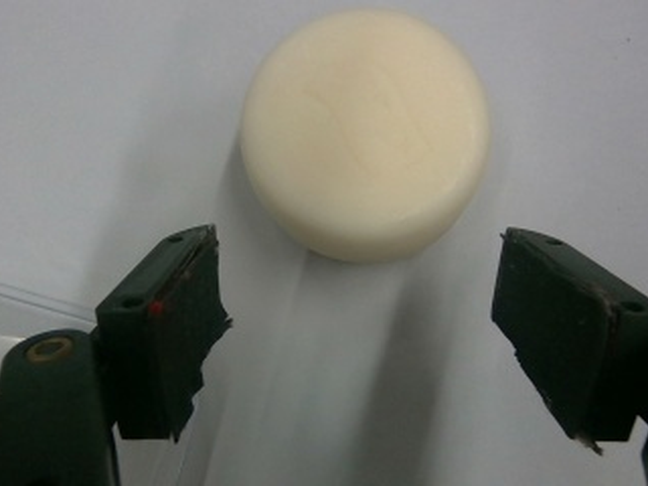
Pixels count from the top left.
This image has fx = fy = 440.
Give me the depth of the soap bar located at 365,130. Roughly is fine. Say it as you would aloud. eleven centimetres
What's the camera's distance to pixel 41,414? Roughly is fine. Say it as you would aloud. five centimetres
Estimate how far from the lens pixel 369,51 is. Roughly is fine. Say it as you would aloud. eleven centimetres
